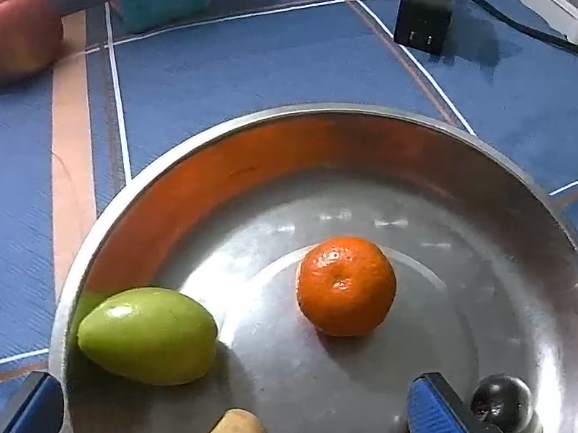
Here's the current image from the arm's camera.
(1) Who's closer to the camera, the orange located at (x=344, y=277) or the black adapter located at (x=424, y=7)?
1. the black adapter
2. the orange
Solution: 2. the orange
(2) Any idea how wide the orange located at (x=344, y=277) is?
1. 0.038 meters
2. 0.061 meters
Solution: 1. 0.038 meters
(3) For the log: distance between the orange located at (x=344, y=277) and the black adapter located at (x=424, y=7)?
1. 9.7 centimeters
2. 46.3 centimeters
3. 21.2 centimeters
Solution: 3. 21.2 centimeters
